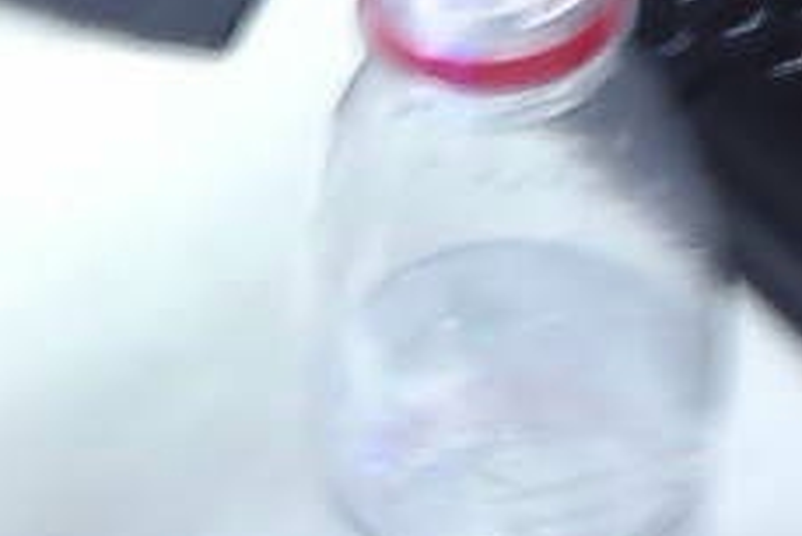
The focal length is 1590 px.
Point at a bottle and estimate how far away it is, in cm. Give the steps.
Location: (523, 380)
Opposite edges: (323, 360), (723, 360)
Span in pixels = 723 - 323 = 400 px
Real span ~ 5.6 cm
Depth = focal length * real span / span in pixels = 1590 * 5.6 / 400 = 22.3 cm
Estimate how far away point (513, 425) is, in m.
0.21
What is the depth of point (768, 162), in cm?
40.9
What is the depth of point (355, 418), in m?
0.22
